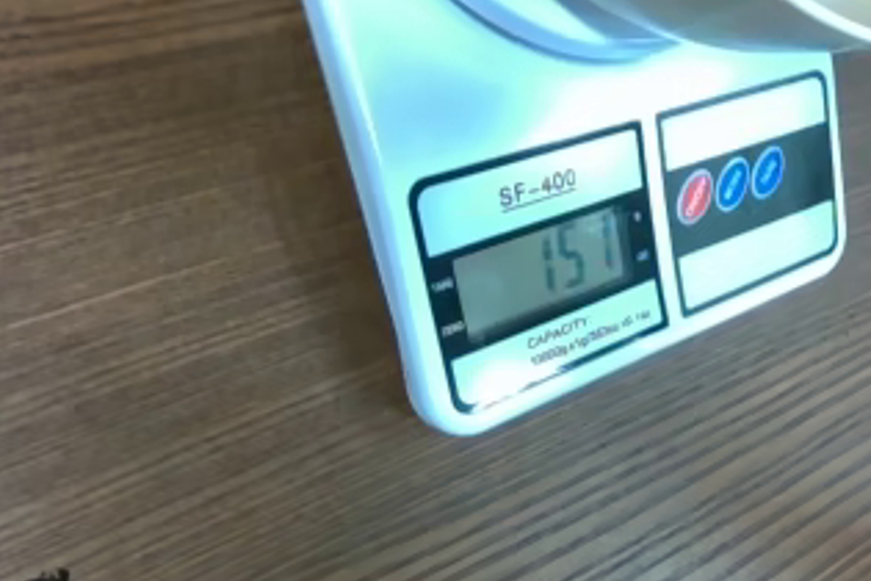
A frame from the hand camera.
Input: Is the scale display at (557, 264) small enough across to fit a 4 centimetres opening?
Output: yes
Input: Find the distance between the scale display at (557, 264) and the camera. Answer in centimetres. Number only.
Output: 21.6
